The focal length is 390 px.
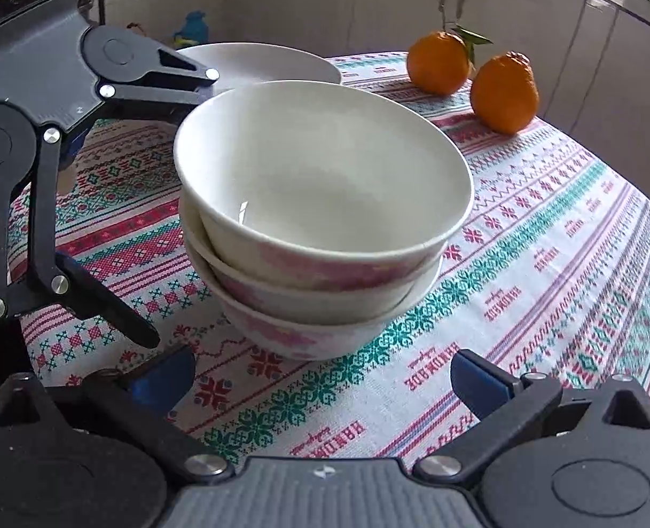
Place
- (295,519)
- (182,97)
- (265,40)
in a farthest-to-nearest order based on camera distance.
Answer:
(265,40), (182,97), (295,519)

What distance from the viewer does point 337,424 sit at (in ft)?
0.540

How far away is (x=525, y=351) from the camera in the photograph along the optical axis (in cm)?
20.4

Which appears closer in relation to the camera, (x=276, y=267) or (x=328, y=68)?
(x=276, y=267)

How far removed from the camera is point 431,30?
102.9 centimetres

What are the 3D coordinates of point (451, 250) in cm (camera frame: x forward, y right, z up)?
(25.5, 8.4, 0.9)

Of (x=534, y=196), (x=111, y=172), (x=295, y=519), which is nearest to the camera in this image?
(x=295, y=519)

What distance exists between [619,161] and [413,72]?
75.2 centimetres

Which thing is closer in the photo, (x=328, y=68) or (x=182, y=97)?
(x=182, y=97)

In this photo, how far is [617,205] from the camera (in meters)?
0.346

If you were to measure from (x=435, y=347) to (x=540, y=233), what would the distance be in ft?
0.522

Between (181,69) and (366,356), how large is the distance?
183 mm

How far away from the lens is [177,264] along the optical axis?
0.214 m

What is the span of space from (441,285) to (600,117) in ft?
3.062

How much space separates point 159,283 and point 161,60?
125 millimetres

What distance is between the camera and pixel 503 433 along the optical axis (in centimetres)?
6.7

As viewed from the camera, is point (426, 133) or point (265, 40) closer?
point (426, 133)

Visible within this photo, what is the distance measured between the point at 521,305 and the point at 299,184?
0.156 metres

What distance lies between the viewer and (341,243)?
0.190 m

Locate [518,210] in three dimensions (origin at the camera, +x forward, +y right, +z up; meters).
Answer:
(0.301, 0.160, 0.044)

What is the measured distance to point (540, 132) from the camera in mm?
428

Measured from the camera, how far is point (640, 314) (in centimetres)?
23.7

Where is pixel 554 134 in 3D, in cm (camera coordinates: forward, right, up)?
(43.2, 29.6, 16.5)
